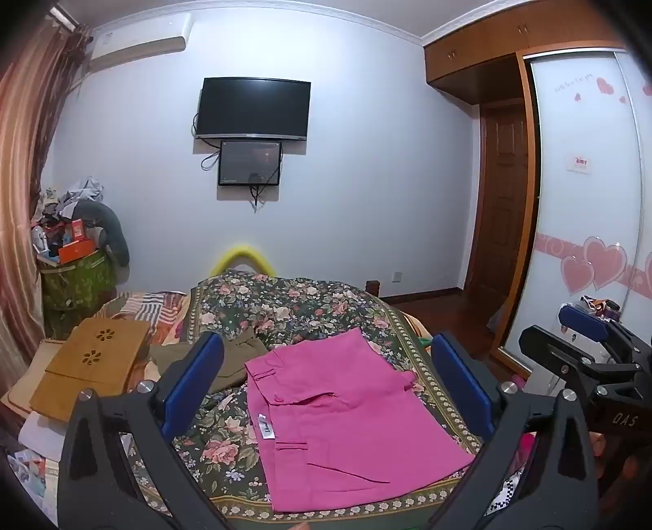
Tell me the distance between the camera and the television at (253, 109). (in m) Return JSON.
Answer: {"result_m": 1.37}
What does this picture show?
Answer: It shows a bedroom seen from between black gripper arms with blue pads, with pink pants lying on a floral bedspread.
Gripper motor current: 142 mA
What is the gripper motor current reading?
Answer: The gripper motor current is 142 mA.
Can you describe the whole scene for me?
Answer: This is a bedroom with a pair of pink pants laid out on a dark floral bedspread, next to an olive garment and a brown folder-like item. Two black screens and an air conditioner are mounted on the pale wall behind the bed. A striped curtain hangs on the left, and a white wardrobe with pink hearts stands on the right.
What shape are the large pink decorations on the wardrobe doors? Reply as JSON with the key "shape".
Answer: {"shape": "heart"}
is the pink pants at (351, 424) behind the surface at (488, 282) depth-wise
Return JSON.
Answer: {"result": false}
How far into the scene is the floral bedspread at (228, 444), counting from the camera in m? Return JSON.
Answer: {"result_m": 0.31}
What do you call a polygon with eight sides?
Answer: An octagon
